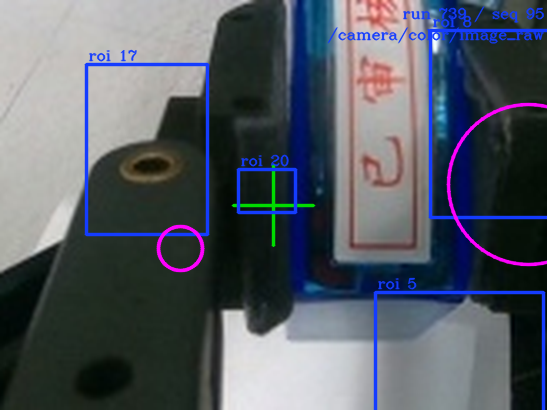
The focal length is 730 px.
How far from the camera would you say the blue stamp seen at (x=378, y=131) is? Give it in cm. The depth is 9.6cm.
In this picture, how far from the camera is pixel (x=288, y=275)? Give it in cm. That's 9.6cm.
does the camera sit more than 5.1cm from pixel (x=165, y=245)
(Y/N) Y.
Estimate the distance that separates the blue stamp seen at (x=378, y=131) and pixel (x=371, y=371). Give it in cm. Roughly 15.8cm.
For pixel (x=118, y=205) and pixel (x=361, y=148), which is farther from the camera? Pixel (x=361, y=148).
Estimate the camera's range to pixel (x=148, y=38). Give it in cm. The camera is 31.5cm from pixel (x=148, y=38).
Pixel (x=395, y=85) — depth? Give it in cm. 9.6cm, roughly.
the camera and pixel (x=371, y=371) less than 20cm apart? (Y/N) N.
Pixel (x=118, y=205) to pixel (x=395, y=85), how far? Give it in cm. It comes to 4.2cm.
